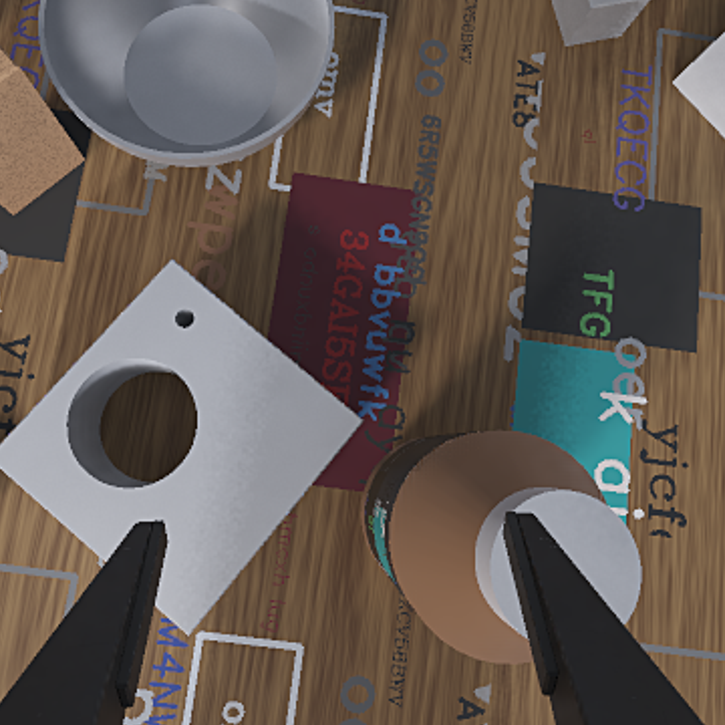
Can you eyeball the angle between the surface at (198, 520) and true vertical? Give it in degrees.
Approximately 90 degrees
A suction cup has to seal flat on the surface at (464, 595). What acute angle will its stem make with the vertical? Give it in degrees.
Approximately 62 degrees
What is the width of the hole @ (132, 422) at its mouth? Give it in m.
Approximately 0.040m
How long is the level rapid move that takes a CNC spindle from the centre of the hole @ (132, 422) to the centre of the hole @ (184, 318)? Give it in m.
Approximately 0.036m
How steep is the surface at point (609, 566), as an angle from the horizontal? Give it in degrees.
Approximately 0 degrees
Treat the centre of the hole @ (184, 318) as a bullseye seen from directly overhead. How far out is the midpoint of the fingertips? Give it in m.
Approximately 0.064m
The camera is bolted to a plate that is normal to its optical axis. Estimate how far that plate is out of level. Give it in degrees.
Approximately 8 degrees
